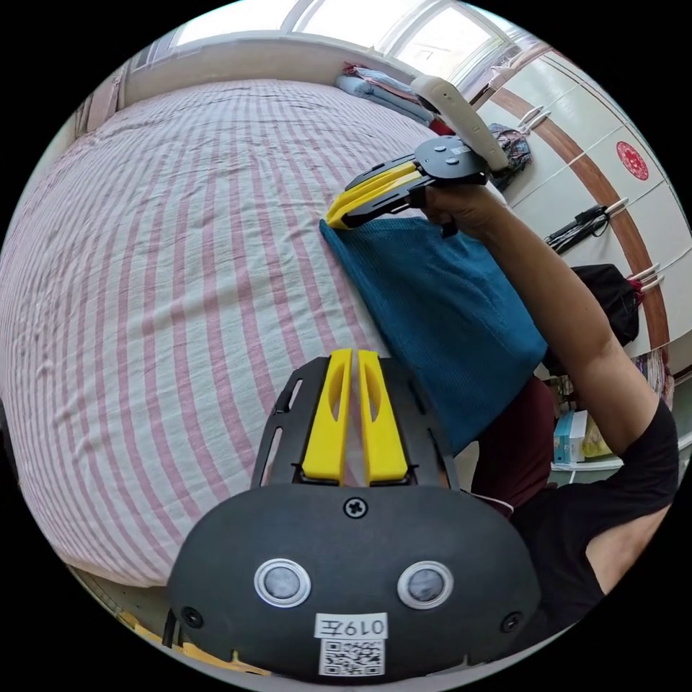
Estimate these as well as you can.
[request] Taking the point at 282,371 as the reference, how far behind it is the point at 510,450 in depth, in millimetres? Reply in plain English.
[reply] Depth difference is 285 mm.
[request] Distance of the point at 230,300 from the lens, in millimetres? Reply in plain English.
[reply] It's about 255 mm away.
[request] Is the point at 458,350 nearer the camera than the point at 300,282, or is it the reverse? Reply in plain English.
[reply] The point at 300,282, I think.
[request] The point at 330,186 closer than the point at 290,286?
[reply] No.
[request] Distance from the point at 230,300 to the point at 282,371, in millimetres? Reply in plain English.
[reply] Best guess: 128 mm.
[request] Please determine how far apart the point at 290,286 and the point at 300,282 are. I need it in millimetres. Reply in plain English.
[reply] Just about 17 mm.
[request] I'm wondering how far the point at 458,350 is from the point at 510,450. I need it in millimetres. Reply in plain English.
[reply] It comes to 553 mm.
